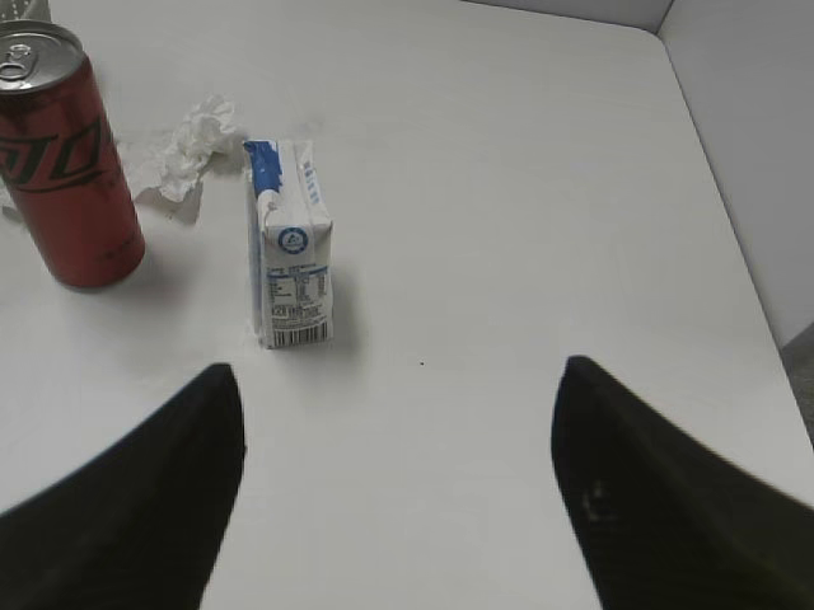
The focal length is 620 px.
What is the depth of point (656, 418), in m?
0.10
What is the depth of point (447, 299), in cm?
40.0
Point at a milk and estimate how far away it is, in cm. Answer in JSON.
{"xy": [294, 253], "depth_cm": 29.6}
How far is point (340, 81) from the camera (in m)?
0.53
